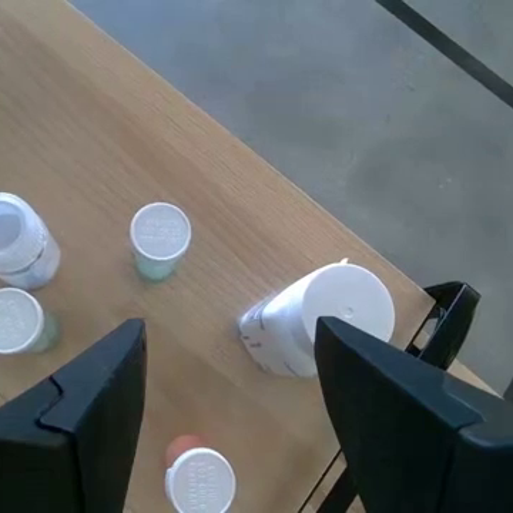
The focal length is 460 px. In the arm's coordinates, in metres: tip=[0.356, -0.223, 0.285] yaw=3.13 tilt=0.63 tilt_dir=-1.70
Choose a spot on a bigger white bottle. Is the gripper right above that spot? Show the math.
Bigger white bottle: pixel (345, 295)
Where the gripper would land: (190, 363)
Error right in the picture ≈ 0.055 m
Error up in the picture ≈ 0.023 m
Picture right, in the arm's axes = (cos(yaw), sin(yaw)) = (cos(3.13), sin(3.13)) = (-1.000, 0.012)
Picture up, in the arm's axes = (-sin(yaw), cos(yaw)) = (-0.012, -1.000)
Move = error right * picture right + error up * picture up = 0.055 * (-1.000, 0.012) + 0.023 * (-0.012, -1.000) = (-0.055, -0.022) m
New position = tip + move = (0.356, -0.223) + (-0.055, -0.022) = (0.301, -0.245) m
Distance to move = sqrt((-0.055)^2 + (-0.022)^2) = 0.059 m
Lined up (within 0.02 m)? 0.059 >= 0.02, so no
